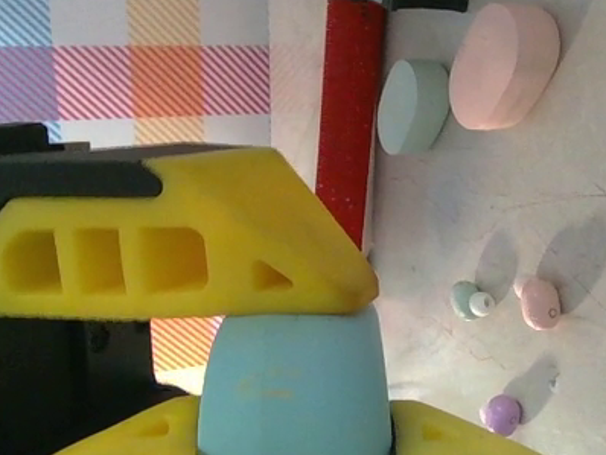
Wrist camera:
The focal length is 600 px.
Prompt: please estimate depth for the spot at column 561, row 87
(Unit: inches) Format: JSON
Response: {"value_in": 9.9}

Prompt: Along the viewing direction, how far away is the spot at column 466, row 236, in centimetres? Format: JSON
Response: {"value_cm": 33.2}

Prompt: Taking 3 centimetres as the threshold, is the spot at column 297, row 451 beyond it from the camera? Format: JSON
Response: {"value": true}

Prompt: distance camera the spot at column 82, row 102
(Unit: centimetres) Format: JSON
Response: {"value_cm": 71.4}

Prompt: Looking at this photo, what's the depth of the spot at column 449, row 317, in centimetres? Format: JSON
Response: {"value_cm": 35.8}

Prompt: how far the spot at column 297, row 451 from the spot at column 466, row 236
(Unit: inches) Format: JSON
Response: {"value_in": 10.9}

